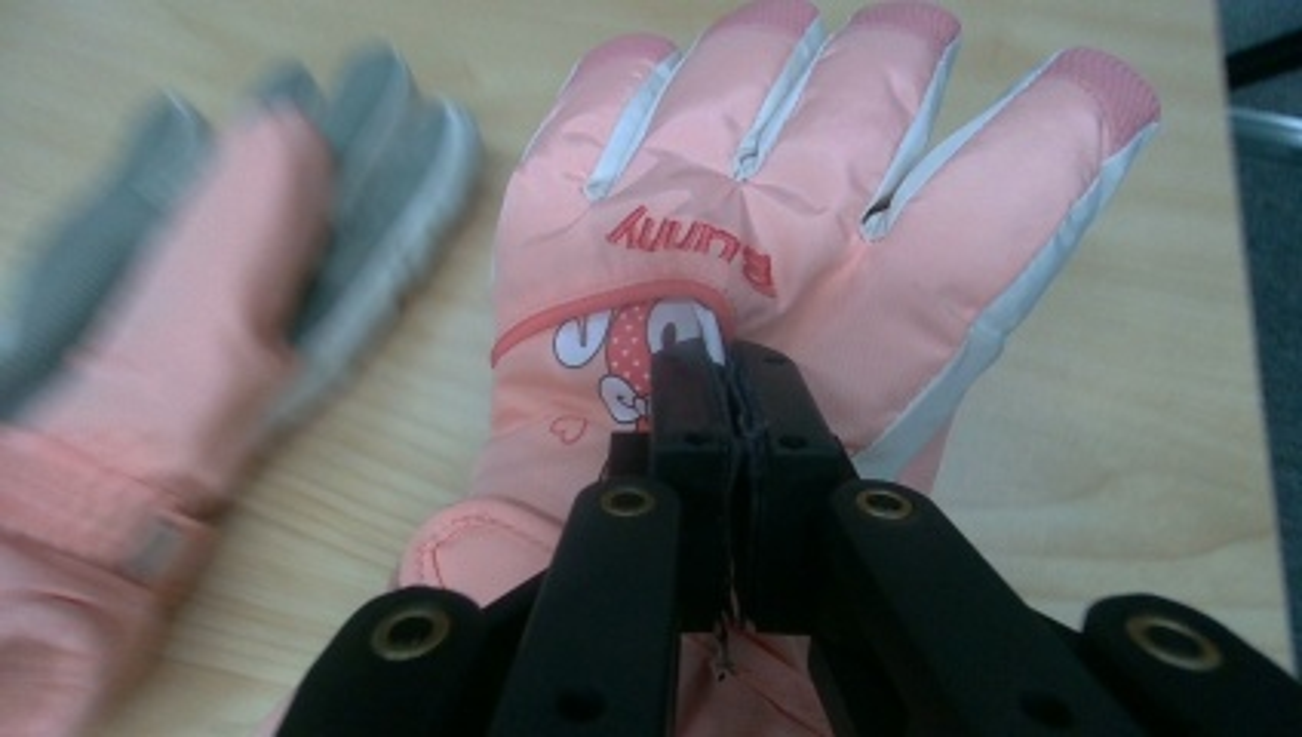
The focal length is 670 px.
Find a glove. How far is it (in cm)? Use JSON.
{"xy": [735, 207], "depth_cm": 14.0}
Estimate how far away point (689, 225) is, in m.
0.138
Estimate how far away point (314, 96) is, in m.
0.246
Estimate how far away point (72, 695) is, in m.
0.156
